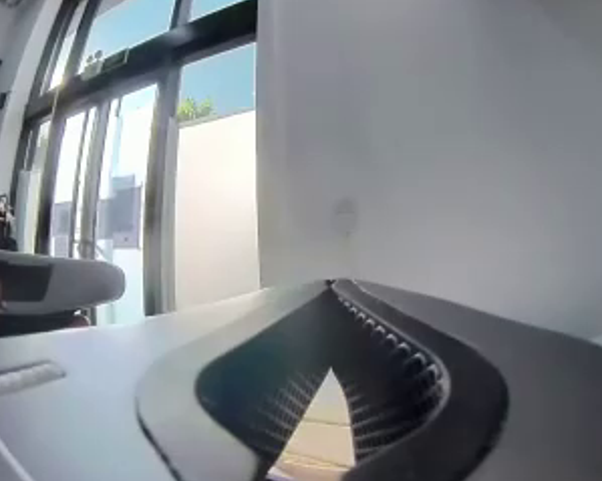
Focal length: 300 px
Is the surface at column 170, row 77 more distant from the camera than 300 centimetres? no
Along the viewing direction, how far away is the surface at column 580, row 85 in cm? 75.7 centimetres
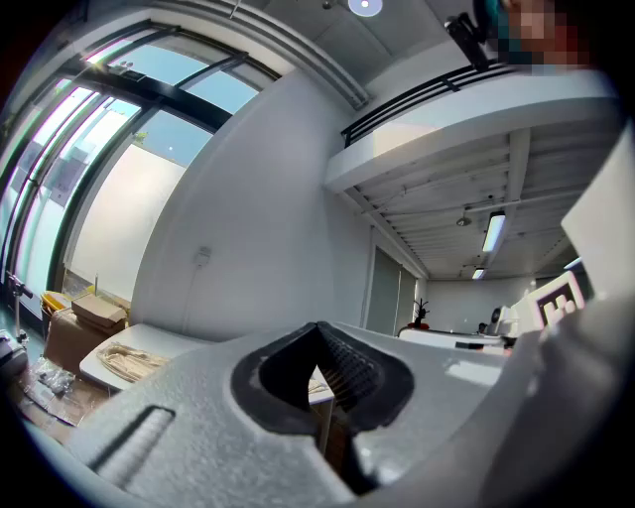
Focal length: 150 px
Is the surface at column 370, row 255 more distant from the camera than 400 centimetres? no
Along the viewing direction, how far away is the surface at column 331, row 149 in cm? 182.7 centimetres
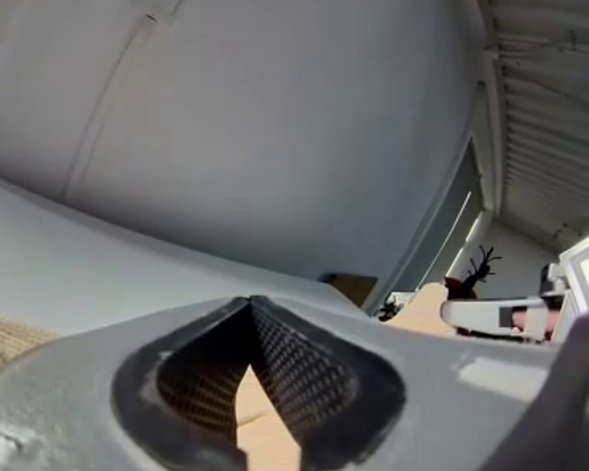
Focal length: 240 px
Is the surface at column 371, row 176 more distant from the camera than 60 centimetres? yes
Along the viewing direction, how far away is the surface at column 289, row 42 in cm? 52.1 centimetres
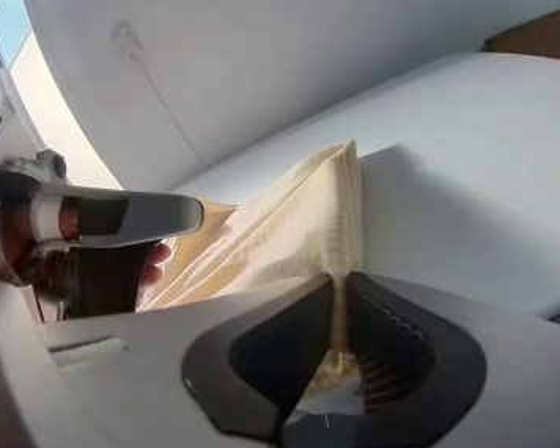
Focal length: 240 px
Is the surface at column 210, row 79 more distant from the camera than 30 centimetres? yes
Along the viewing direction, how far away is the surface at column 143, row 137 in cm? 79.7 centimetres
